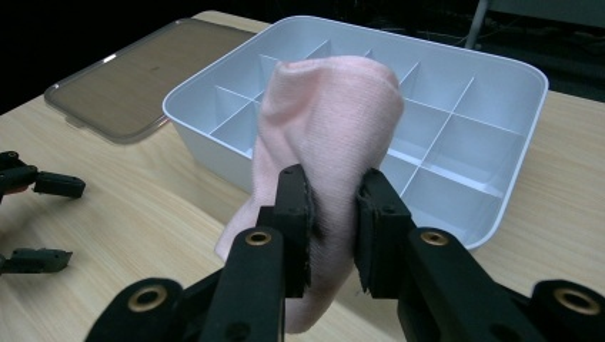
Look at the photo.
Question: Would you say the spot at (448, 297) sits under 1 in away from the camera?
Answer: no

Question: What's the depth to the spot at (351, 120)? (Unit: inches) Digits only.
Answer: 3.4

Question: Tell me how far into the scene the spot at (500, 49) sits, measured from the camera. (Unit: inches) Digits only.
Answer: 61.5

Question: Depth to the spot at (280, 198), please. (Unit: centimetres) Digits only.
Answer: 8.0

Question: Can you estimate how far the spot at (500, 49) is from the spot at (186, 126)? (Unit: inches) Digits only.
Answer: 70.5

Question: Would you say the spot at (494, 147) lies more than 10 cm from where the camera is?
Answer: yes

